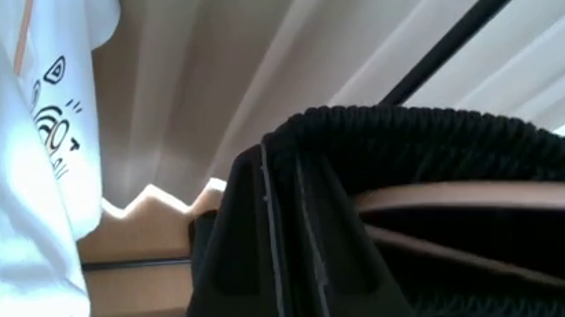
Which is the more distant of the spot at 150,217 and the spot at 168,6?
the spot at 150,217
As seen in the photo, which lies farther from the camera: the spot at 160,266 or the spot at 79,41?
the spot at 160,266
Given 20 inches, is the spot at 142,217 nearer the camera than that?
no
